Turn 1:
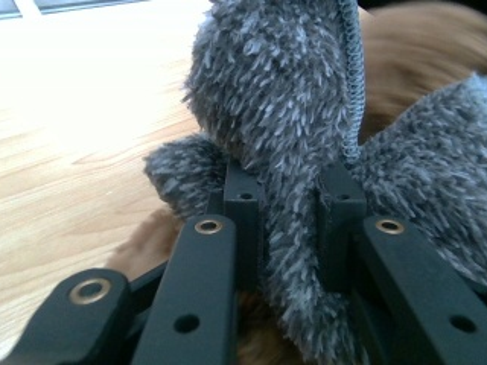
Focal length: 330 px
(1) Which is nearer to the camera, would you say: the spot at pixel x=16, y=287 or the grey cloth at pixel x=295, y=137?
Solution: The grey cloth at pixel x=295, y=137
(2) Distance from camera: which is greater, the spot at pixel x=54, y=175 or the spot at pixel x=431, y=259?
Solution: The spot at pixel x=54, y=175
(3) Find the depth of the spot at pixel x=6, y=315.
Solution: 18.4 centimeters
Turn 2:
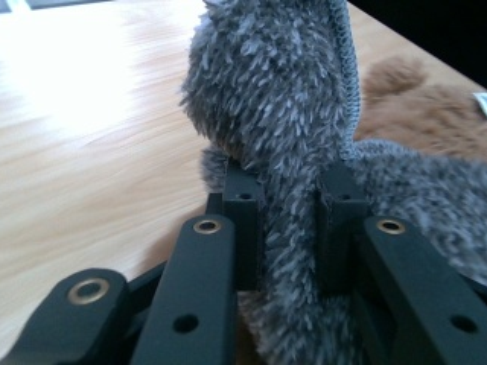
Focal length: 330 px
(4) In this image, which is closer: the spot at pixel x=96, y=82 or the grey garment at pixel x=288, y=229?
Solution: The grey garment at pixel x=288, y=229
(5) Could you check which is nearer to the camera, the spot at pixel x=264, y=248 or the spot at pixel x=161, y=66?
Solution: The spot at pixel x=264, y=248
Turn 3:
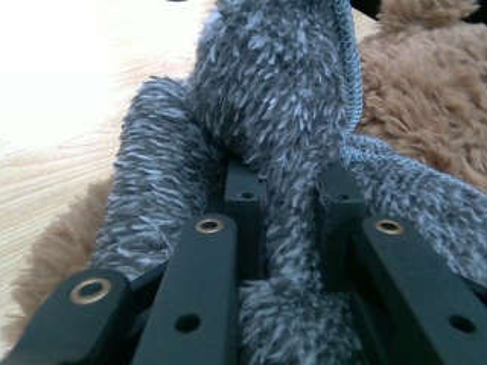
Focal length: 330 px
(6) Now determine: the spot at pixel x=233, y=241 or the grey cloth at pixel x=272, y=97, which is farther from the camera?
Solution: The grey cloth at pixel x=272, y=97
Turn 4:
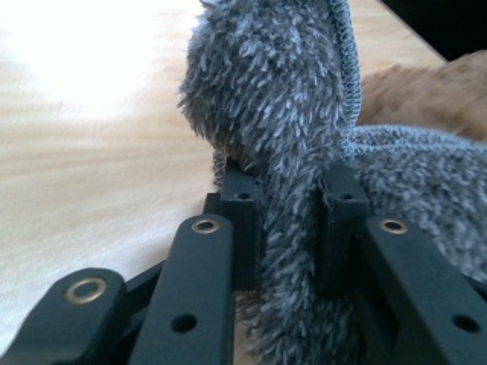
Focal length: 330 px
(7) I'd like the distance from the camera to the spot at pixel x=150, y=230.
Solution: 18.0 centimeters
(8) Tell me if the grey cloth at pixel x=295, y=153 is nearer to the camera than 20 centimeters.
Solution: Yep
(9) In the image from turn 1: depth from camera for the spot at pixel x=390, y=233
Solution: 7.2 centimeters
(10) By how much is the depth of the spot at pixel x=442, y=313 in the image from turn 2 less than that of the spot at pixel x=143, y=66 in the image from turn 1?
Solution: 28.2 centimeters
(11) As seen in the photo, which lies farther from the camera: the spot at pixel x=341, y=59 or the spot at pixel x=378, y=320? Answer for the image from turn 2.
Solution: The spot at pixel x=341, y=59
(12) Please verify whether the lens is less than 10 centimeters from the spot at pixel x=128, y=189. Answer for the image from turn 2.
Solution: Nope
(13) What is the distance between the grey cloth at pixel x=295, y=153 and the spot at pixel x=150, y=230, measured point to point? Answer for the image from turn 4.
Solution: 11.4 centimeters
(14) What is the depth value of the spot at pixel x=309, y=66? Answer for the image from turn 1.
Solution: 9.6 centimeters
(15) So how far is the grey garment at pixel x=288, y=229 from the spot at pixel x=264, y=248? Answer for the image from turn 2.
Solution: 0.9 centimeters
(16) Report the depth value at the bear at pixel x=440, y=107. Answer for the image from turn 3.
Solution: 17.1 centimeters
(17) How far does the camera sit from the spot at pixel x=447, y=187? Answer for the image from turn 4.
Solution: 9.4 centimeters
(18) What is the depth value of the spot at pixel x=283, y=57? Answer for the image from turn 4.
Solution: 9.3 centimeters
